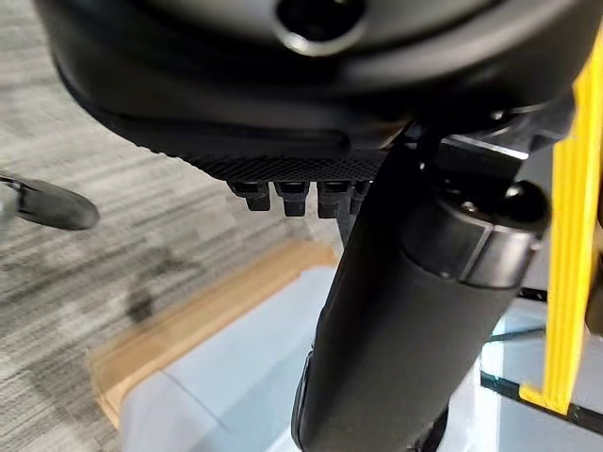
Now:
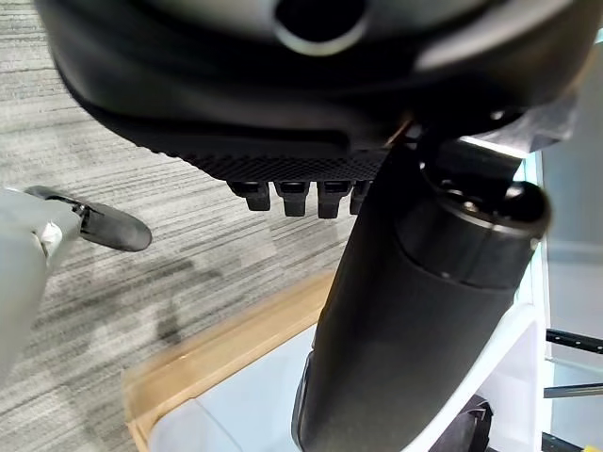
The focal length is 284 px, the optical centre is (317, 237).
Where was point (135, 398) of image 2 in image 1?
[102, 375]
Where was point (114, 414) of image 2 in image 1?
[84, 393]
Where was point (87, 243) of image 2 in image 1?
[28, 224]
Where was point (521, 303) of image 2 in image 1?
hidden
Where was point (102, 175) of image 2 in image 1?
[36, 152]
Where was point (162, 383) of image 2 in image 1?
[128, 358]
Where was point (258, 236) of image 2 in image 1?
[216, 210]
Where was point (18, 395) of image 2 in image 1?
out of view
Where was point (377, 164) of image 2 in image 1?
on the gripper
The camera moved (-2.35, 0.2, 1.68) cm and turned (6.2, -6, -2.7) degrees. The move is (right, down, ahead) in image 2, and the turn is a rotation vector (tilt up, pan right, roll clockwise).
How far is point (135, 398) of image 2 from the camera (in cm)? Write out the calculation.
Match in image 1: (102, 375)
Lens distortion: small
With the camera's turn undone = (102, 375) rotated by (-6.2, 6, 2.7) degrees = (129, 394)
Shift in x = 129 - 135 = -6 px, too small to triangulate
Estimated depth ≈ 42.6 cm
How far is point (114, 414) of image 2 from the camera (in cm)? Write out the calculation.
Match in image 1: (84, 393)
Lens distortion: small
With the camera's turn undone = (84, 393) rotated by (-6.2, 6, 2.7) degrees = (110, 410)
Shift in x = 110 - 114 = -4 px, too small to triangulate
Estimated depth ≈ 51.4 cm
